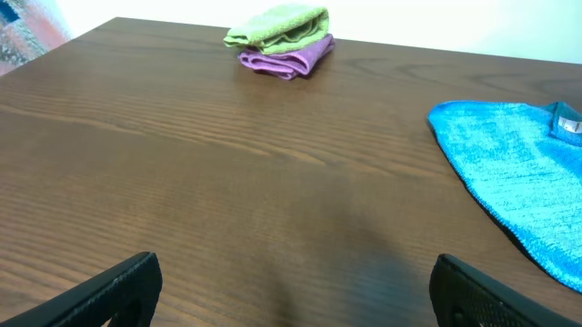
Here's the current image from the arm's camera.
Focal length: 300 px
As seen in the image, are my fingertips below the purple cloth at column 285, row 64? yes
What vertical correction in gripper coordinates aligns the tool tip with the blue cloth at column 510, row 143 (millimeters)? down: 58
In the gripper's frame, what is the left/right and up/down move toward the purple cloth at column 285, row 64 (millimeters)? left: 11, up: 12
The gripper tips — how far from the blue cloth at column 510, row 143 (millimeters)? 363
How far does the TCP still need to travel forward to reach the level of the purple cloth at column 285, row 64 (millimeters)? 388
